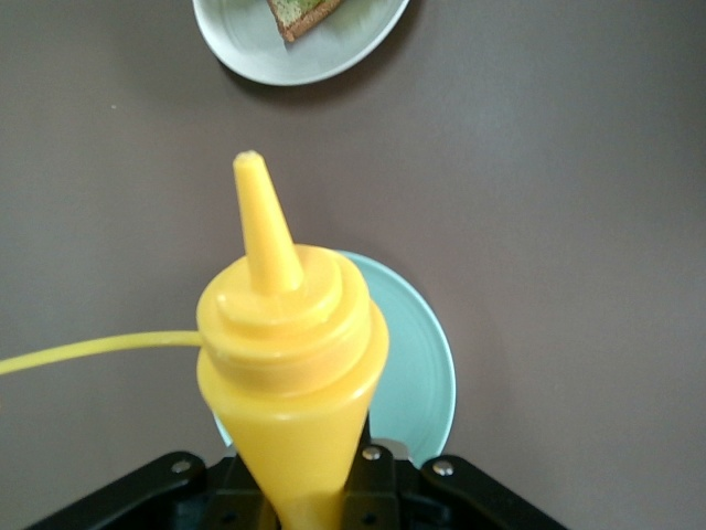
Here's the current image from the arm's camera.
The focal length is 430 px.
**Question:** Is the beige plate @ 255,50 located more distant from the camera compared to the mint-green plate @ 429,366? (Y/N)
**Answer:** Y

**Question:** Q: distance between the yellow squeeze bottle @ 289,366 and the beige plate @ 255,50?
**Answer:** 36 centimetres

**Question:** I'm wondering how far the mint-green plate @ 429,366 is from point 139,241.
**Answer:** 29 centimetres

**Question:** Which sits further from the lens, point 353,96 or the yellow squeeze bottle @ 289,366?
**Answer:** point 353,96

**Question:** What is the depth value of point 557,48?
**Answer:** 31 centimetres

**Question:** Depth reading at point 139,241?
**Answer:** 40 centimetres

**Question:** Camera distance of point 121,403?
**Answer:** 41 centimetres

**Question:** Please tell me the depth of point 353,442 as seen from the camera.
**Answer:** 10 centimetres

